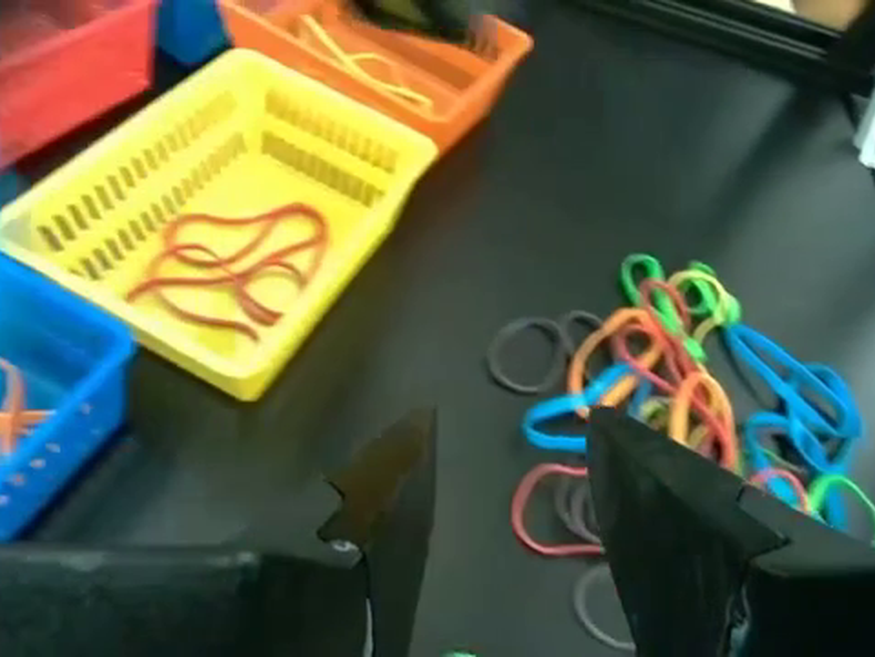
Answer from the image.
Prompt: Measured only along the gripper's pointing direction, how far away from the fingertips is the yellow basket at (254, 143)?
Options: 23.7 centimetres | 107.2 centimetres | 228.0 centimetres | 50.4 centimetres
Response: 23.7 centimetres

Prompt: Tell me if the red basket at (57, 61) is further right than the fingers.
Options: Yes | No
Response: No

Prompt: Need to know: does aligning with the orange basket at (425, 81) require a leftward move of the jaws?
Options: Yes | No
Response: Yes

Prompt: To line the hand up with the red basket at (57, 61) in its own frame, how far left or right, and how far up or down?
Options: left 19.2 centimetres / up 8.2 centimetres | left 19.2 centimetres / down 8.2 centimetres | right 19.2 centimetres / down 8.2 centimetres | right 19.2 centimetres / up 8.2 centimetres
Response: left 19.2 centimetres / up 8.2 centimetres

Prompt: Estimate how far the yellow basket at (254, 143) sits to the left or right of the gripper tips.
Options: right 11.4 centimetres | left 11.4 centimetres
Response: left 11.4 centimetres

